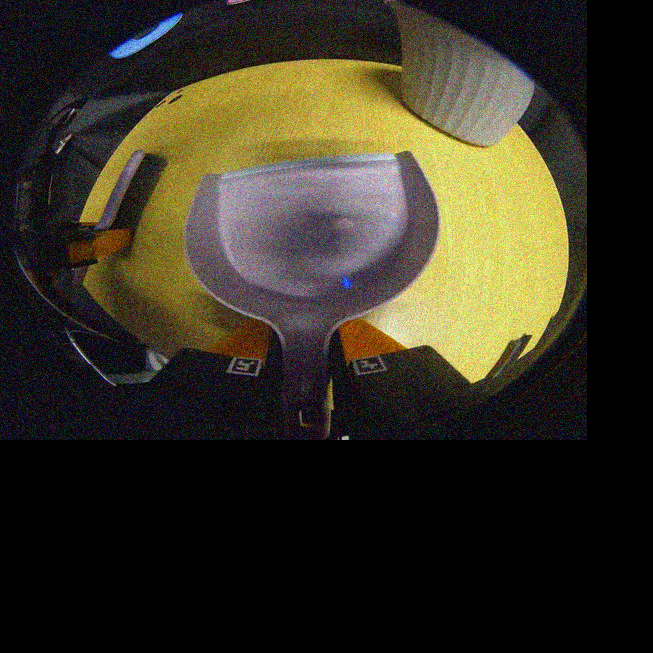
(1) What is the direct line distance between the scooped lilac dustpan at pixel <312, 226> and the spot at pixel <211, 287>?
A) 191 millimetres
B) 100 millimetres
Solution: B
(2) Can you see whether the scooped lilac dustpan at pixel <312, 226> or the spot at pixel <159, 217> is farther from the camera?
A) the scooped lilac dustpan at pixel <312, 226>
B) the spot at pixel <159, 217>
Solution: B
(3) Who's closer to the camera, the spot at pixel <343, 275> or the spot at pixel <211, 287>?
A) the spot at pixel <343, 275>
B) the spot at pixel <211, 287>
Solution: B
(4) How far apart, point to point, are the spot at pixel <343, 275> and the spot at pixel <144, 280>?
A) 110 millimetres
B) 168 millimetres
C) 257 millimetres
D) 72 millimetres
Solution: C
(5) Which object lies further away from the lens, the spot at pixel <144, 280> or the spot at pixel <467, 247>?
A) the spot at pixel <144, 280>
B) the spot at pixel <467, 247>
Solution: A
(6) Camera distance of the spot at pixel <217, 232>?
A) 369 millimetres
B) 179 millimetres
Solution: B
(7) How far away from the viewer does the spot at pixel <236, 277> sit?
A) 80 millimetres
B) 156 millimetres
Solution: B
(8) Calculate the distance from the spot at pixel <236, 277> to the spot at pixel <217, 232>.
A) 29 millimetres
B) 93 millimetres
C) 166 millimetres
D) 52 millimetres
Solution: D
